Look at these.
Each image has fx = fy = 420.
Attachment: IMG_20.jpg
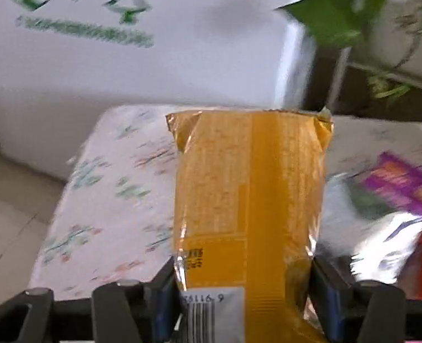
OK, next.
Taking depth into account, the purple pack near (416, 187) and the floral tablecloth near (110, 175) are 27.0 cm apart.
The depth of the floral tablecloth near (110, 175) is 36.6 cm.
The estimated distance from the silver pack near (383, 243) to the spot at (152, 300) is 21.1 cm.
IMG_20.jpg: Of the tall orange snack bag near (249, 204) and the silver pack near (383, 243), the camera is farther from the silver pack.
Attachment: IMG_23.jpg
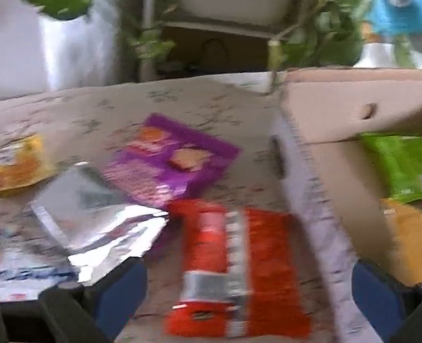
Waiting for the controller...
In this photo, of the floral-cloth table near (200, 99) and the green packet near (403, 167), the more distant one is the floral-cloth table.
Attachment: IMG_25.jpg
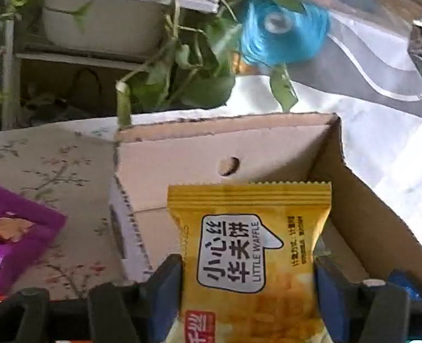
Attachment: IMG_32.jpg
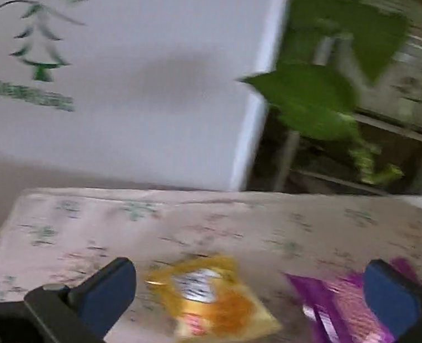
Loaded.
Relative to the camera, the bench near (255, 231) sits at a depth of 33.7 cm.
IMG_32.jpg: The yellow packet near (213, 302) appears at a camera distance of 26.4 cm.
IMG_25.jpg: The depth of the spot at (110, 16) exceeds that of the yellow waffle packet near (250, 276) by 40.9 cm.
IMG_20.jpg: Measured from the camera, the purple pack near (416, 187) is 32.5 cm away.
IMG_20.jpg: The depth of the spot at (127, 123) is 42.5 cm.
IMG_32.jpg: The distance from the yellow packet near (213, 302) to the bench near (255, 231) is 8.9 cm.
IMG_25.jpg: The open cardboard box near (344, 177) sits 33.9 cm from the camera.
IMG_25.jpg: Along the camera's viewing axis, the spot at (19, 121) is 62.3 cm out.
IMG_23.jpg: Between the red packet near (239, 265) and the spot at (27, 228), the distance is 15.4 cm.
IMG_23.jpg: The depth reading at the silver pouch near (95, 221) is 25.4 cm.
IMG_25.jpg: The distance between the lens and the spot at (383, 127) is 53.4 cm.
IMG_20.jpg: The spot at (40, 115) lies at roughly 61.7 cm from the camera.
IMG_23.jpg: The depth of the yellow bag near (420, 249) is 23.2 cm.
